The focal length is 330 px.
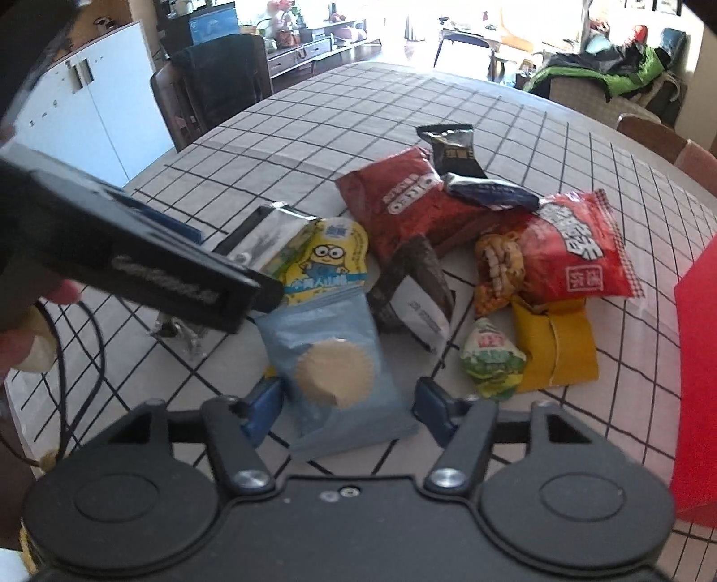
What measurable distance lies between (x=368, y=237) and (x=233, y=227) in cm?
11.2

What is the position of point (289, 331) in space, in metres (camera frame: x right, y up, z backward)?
(-0.031, -0.013, -0.165)

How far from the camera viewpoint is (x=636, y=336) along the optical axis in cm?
18.0

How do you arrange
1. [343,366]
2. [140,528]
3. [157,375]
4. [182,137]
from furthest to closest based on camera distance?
[182,137] > [157,375] > [343,366] > [140,528]

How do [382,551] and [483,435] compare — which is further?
[483,435]

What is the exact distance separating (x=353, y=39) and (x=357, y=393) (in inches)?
159.42

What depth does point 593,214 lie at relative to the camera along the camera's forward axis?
17.8 cm

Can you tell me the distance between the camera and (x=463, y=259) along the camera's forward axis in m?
0.224

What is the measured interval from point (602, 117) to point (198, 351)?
6.725ft

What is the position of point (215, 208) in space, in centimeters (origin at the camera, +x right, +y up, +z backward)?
(-12.0, 8.5, -27.0)

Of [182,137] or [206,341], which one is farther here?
[182,137]

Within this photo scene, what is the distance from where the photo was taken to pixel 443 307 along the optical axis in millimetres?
163

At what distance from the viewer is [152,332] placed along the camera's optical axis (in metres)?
0.198

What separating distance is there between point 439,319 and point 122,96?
2039 millimetres

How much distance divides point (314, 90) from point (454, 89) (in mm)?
222

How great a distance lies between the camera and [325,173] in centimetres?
29.1

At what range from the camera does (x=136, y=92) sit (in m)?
1.293

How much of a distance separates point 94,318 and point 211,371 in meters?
0.126

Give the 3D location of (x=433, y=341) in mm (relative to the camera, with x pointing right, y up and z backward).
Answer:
(41, -18, -162)

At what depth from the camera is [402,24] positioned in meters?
3.239

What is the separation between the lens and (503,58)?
104.57 inches

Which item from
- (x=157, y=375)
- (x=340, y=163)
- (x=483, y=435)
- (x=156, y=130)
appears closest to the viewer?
(x=483, y=435)

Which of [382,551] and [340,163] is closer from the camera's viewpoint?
[382,551]
